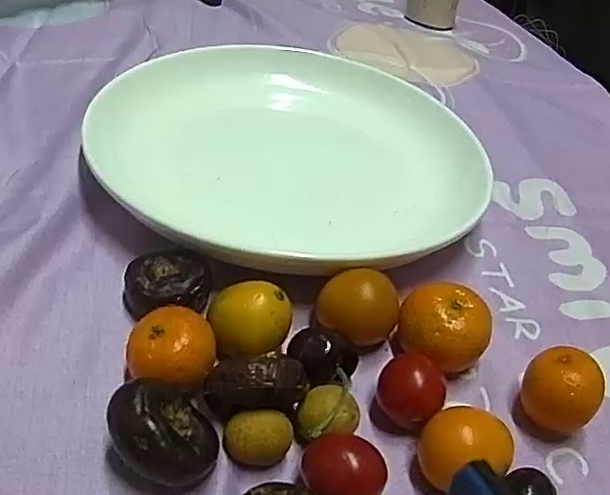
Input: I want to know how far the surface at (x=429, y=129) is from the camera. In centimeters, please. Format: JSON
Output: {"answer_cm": 41.1}
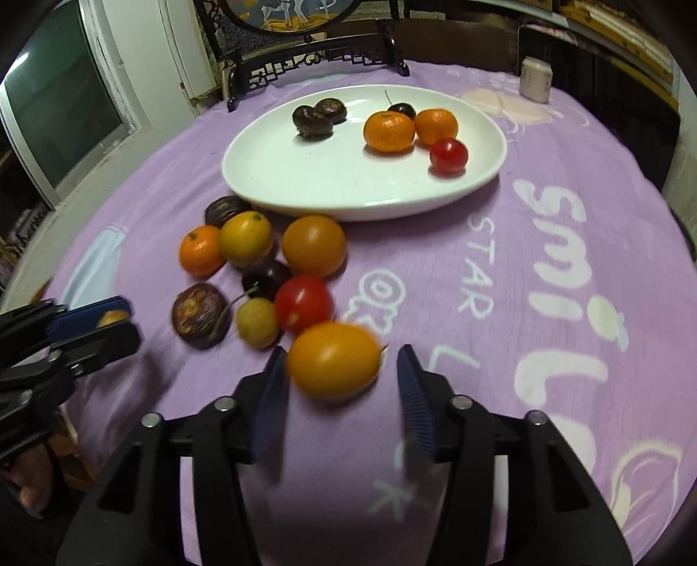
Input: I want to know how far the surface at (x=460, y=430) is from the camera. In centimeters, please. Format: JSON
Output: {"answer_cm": 6.7}
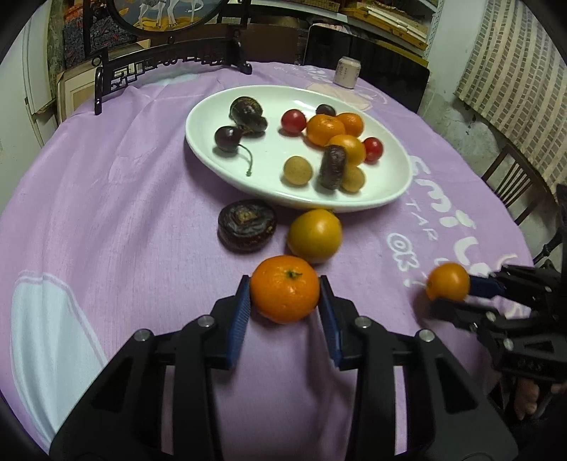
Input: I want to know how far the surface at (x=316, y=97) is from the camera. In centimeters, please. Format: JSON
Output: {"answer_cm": 29.7}
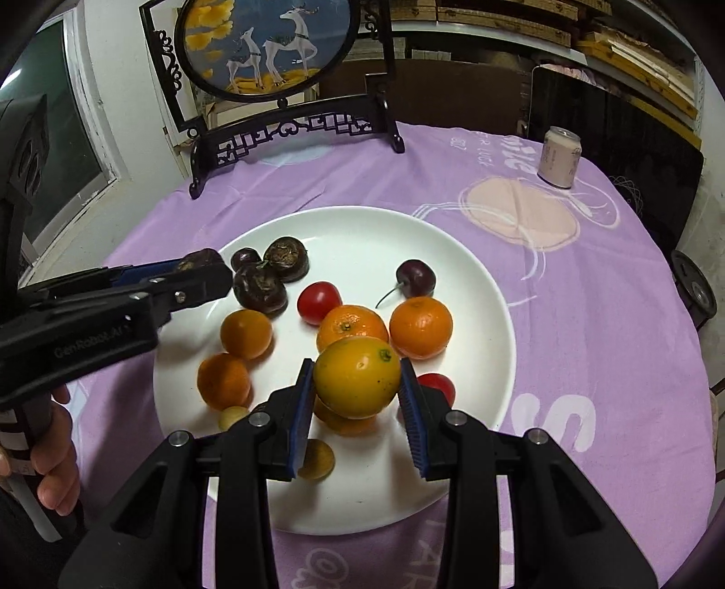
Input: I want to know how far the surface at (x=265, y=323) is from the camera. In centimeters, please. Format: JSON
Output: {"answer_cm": 18.2}
